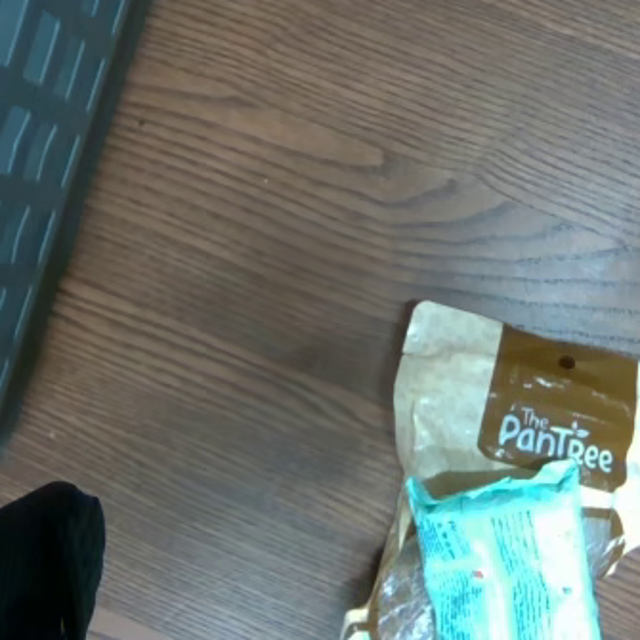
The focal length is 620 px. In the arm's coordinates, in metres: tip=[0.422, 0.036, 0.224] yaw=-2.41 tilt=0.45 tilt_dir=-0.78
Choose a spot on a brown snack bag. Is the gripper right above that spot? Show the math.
Brown snack bag: at (514, 402)
Spot straight below the gripper: (400, 371)
Offset right in the image: about 0.052 m
Offset up in the image: about -0.012 m
Image right, in the arm's axes = (cos(yaw), sin(yaw)) = (cos(-2.41), sin(-2.41)) = (-0.744, -0.668)
Image up, in the arm's axes = (-sin(yaw), cos(yaw)) = (0.668, -0.744)
Move = offset right * image right + offset up * image up = 0.052 * (-0.744, -0.668) + (-0.012) * (0.668, -0.744) = (-0.047, -0.026) m
New position = tip + move = (0.422, 0.036) + (-0.047, -0.026) = (0.375, 0.010) m
Distance to move = sqrt((-0.047)^2 + (-0.026)^2) = 0.054 m
Lined up (within 0.02 m)? 0.054 >= 0.02, so no
